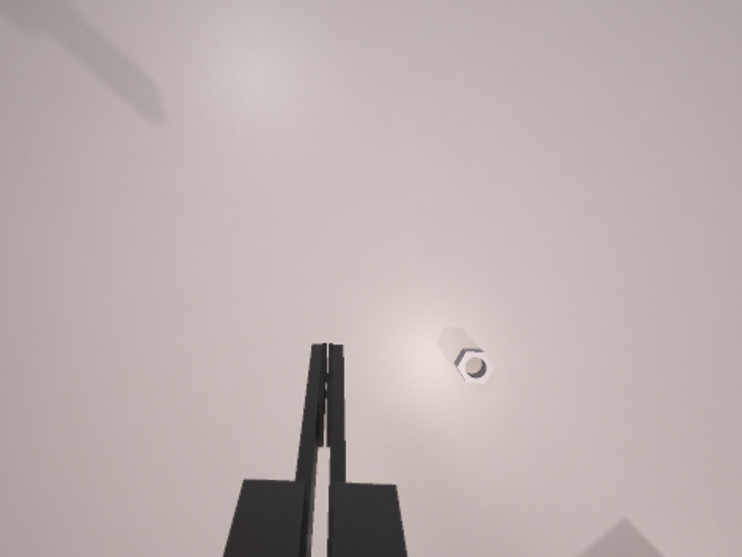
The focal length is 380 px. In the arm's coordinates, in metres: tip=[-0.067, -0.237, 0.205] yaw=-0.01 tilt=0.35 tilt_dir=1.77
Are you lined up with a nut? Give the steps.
Nut: pixel (484, 365)
Where the gripper would land: (344, 320)
Error right in the image ~ 0.089 m
Error up in the image ~ -0.025 m
Image right, in the arm's axes = (cos(yaw), sin(yaw)) = (cos(-0.01), sin(-0.01)) = (1.000, -0.010)
Image up, in the arm's axes = (-sin(yaw), cos(yaw)) = (0.010, 1.000)
Move = error right * image right + error up * image up = 0.089 * (1.000, -0.010) + (-0.025) * (0.010, 1.000) = (0.089, -0.026) m
Goal = tip + move = (-0.067, -0.237) + (0.089, -0.026) = (0.022, -0.263) m
Length of the move = sqrt(0.089**2 + (-0.026)**2) = 0.093 m
Lined up (within 0.02 m)? 0.093 >= 0.02, so no
